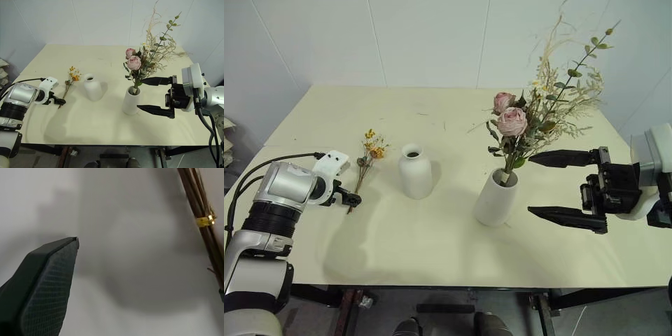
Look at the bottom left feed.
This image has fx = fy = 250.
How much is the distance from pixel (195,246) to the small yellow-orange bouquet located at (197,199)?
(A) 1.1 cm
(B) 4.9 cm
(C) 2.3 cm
C
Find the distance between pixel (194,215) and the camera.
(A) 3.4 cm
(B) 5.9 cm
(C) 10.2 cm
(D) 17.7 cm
C
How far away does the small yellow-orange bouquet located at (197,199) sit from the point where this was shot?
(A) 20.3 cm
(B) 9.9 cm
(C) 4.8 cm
B
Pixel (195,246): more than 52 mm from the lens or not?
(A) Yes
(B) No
A
